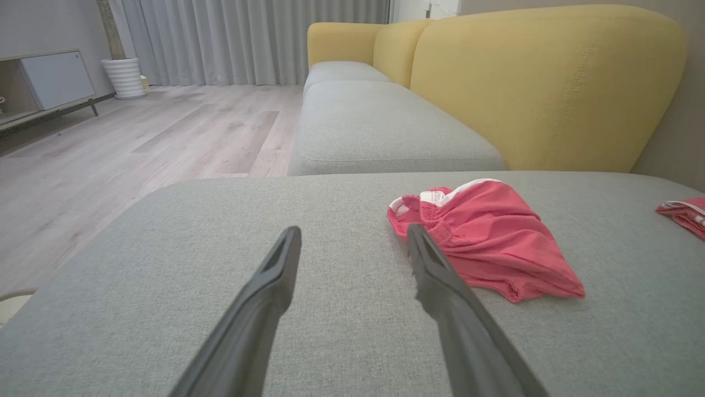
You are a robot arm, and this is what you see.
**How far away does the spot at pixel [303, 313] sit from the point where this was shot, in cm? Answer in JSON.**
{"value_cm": 23.5}

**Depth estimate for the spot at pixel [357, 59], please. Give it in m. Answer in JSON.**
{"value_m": 2.596}

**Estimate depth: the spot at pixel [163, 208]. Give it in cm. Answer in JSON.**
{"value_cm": 38.7}

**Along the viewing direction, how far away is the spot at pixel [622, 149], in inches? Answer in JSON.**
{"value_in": 24.7}

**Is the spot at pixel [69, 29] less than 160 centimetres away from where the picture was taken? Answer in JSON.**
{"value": false}

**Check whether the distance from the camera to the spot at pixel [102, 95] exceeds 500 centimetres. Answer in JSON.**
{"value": false}

